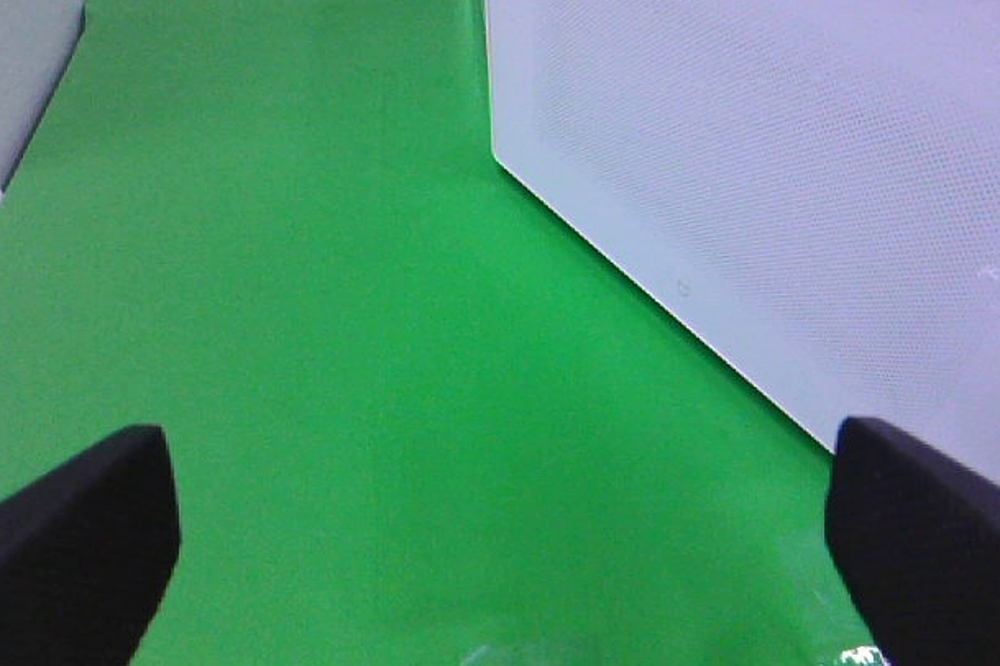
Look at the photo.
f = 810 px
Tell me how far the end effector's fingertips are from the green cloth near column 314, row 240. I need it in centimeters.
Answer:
approximately 43.0 cm
